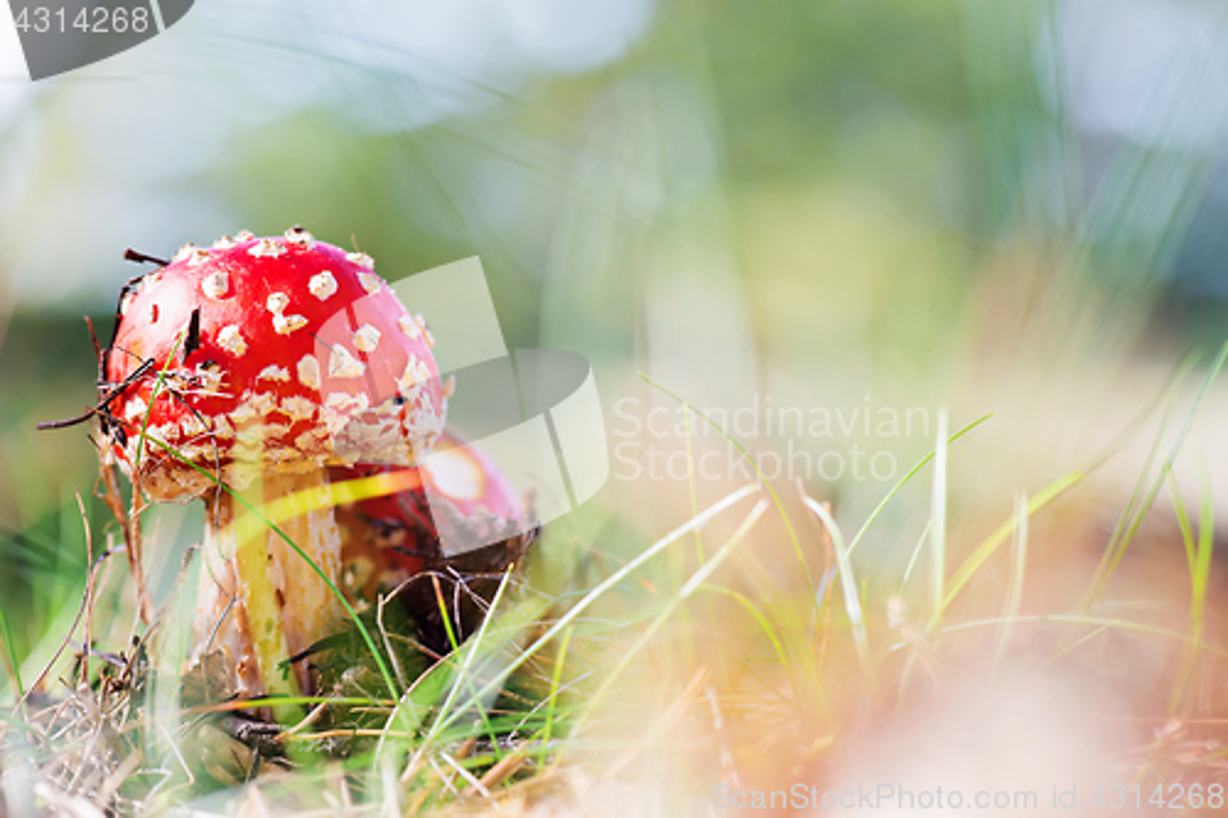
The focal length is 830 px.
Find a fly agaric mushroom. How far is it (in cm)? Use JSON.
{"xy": [266, 421], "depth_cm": 14.1}
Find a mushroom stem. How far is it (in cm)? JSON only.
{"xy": [268, 585], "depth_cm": 15.5}
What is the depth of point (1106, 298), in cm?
17.9
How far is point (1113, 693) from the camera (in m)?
0.10
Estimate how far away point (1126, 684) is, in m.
0.10
